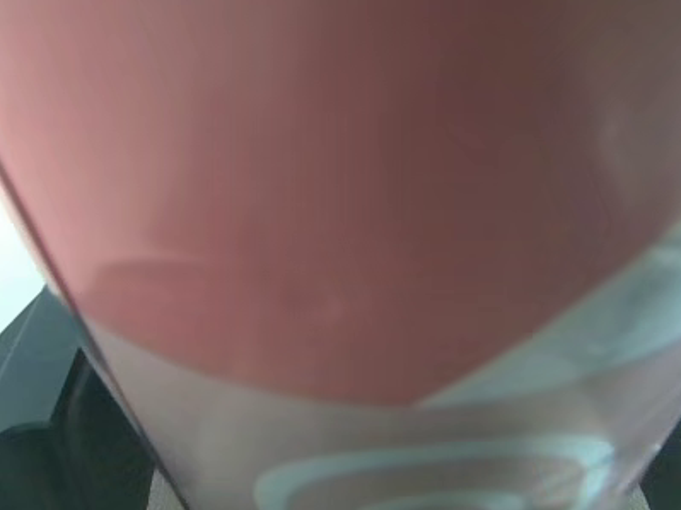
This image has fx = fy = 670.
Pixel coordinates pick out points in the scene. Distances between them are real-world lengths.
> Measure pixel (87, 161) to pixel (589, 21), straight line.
~1.3 inches
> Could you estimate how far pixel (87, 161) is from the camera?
~1.8 inches
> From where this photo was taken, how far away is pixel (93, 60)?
~1.6 inches
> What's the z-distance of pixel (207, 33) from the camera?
~1.5 inches
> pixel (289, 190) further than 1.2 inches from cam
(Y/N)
Y
